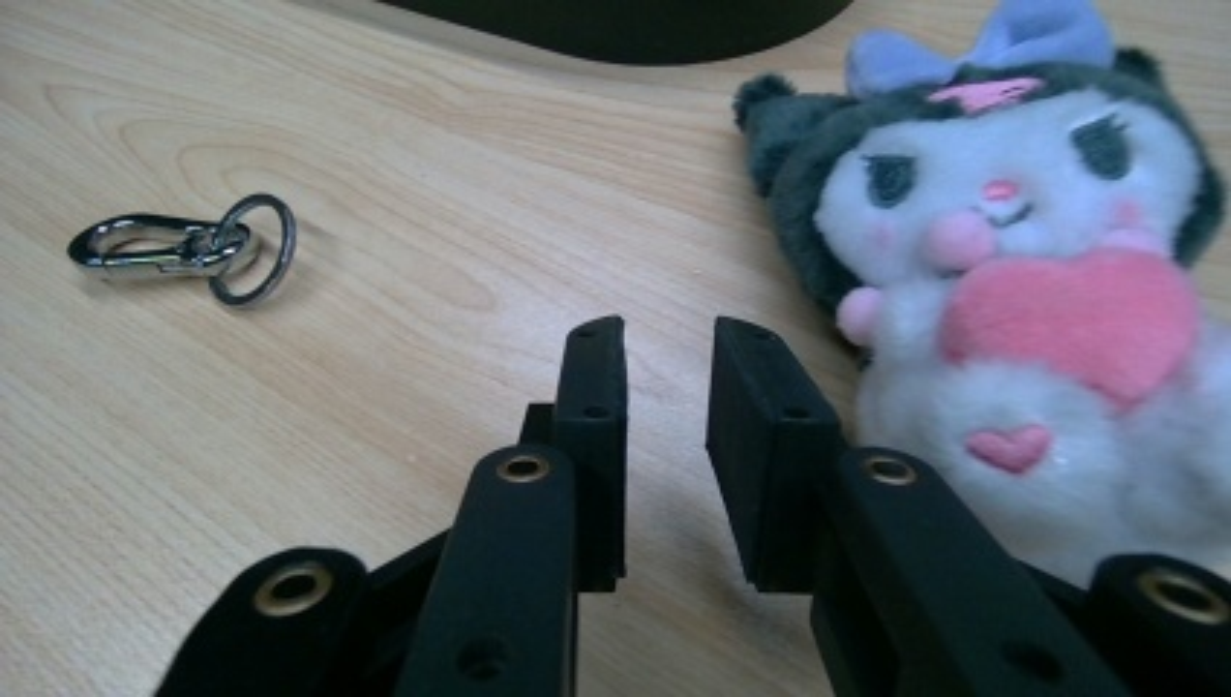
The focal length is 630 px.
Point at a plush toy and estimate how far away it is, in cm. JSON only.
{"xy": [1017, 291], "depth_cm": 8.5}
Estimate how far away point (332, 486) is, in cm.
13.0
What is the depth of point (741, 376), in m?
0.084
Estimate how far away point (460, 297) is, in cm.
15.5
